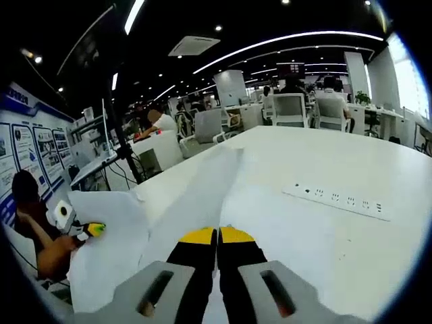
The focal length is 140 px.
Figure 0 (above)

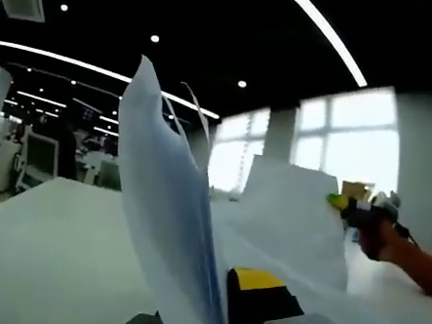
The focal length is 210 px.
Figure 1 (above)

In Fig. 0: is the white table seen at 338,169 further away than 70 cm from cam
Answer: no
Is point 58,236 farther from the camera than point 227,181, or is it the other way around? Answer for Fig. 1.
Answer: point 227,181
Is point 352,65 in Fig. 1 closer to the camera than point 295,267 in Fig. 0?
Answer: no
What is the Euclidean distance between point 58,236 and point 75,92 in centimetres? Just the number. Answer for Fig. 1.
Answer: 659.1
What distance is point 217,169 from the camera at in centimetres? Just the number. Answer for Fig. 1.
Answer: 487.1
